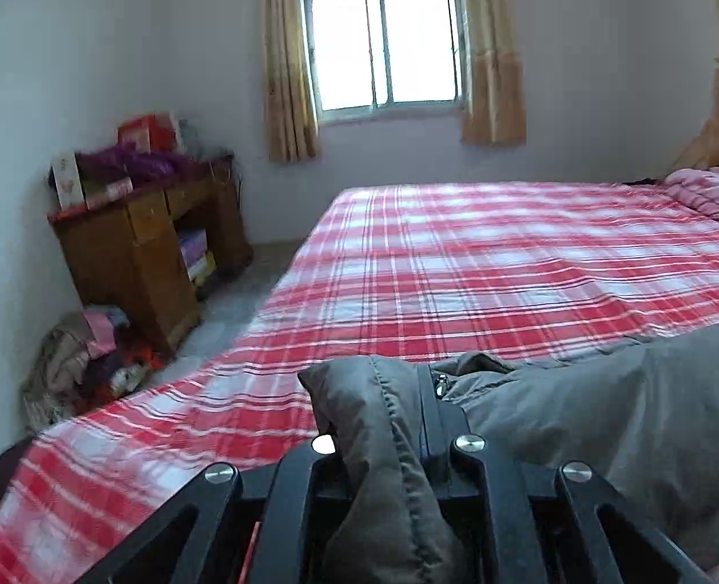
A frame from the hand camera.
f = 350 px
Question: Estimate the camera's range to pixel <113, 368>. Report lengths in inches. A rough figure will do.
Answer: About 50 in.

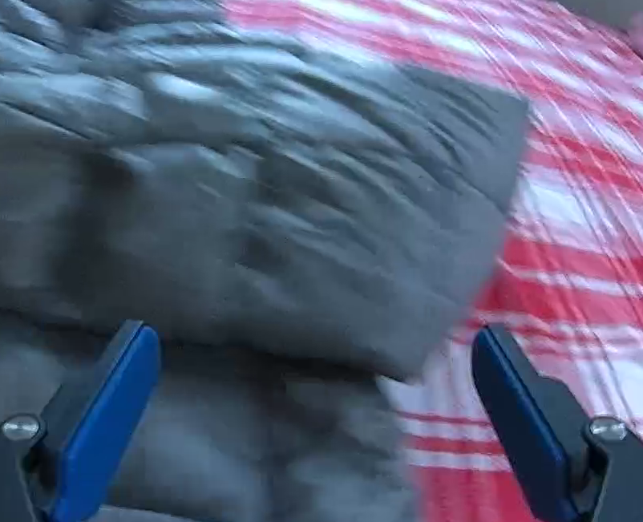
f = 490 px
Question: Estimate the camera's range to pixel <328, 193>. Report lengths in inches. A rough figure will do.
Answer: About 6 in.

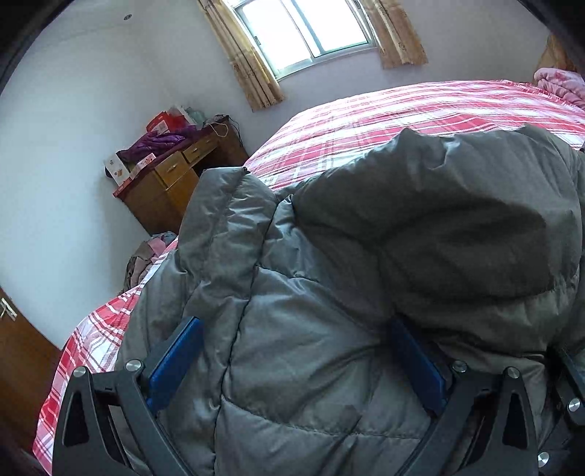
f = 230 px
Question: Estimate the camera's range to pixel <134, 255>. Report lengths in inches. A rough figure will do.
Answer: About 53 in.

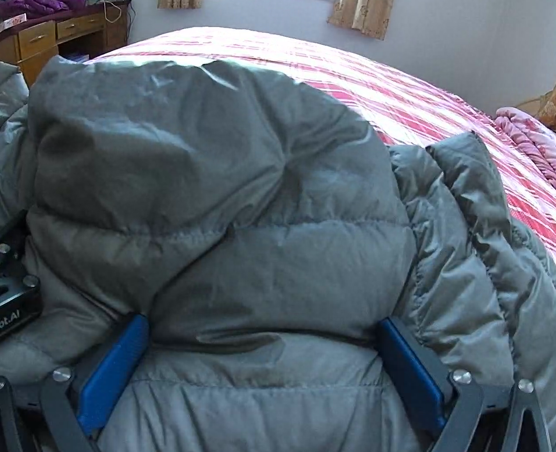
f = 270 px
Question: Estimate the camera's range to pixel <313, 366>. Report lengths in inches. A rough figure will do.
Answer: About 3 in.

